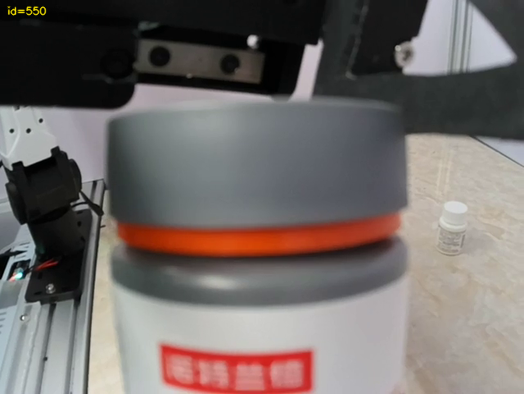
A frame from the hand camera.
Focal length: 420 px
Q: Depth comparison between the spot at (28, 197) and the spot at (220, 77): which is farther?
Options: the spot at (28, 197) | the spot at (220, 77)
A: the spot at (28, 197)
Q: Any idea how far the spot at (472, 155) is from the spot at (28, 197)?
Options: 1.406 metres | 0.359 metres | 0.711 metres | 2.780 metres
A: 0.711 metres
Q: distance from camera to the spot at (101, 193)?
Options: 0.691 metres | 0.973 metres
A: 0.691 metres
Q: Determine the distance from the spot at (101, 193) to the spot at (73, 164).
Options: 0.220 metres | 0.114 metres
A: 0.220 metres
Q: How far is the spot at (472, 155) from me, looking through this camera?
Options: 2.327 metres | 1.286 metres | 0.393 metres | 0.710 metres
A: 0.710 metres
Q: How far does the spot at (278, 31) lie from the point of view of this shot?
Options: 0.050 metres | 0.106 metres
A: 0.106 metres
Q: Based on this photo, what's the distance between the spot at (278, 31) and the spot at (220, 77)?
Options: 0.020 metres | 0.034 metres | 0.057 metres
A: 0.020 metres
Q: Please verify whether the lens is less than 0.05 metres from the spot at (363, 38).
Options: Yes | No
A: No
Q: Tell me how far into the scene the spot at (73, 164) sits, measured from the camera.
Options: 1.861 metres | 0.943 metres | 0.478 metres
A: 0.478 metres
